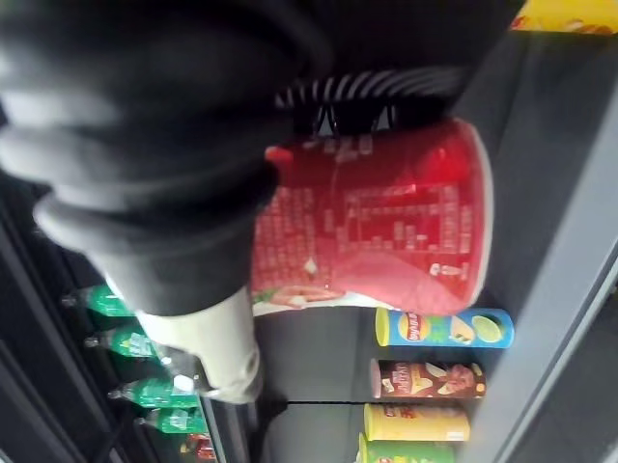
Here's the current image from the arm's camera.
**Question:** Estimate depth: the red can at (376, 222). [cm] No need to be exact.
**Answer:** 8 cm

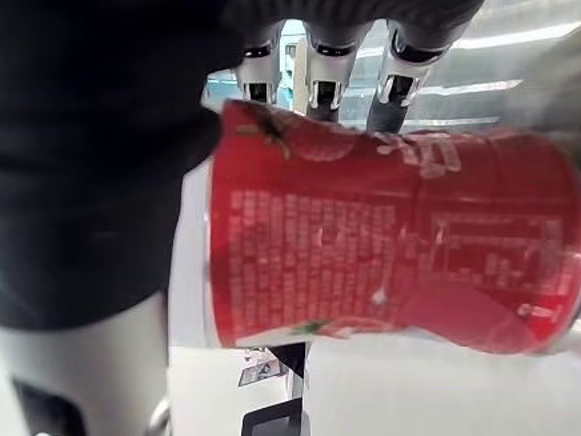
**Question:** Estimate depth: the red container at (401, 244). [cm] No need to be exact.
**Answer:** 9 cm

